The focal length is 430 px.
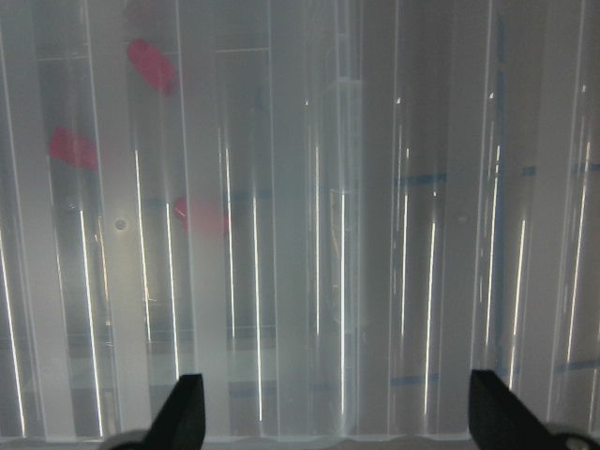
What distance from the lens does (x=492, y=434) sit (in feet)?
0.419

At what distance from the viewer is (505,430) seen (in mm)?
119

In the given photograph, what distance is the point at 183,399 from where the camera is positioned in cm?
12.6

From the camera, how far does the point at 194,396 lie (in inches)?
5.21

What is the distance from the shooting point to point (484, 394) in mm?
133

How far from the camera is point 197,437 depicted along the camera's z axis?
0.452ft
